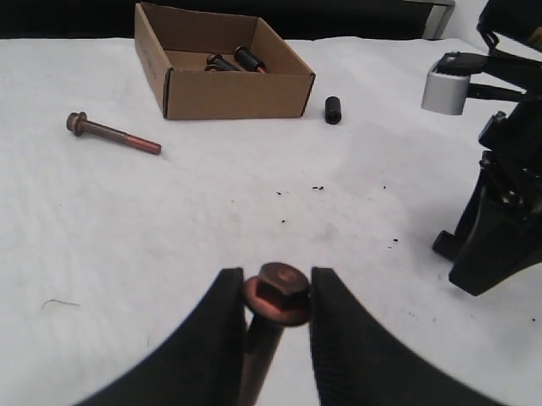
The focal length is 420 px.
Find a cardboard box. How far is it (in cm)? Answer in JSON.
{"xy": [175, 38], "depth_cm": 49.3}
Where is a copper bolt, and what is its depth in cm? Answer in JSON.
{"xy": [78, 124], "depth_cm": 33.5}
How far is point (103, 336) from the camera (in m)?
0.222
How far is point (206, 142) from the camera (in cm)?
37.7
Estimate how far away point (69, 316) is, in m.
0.226
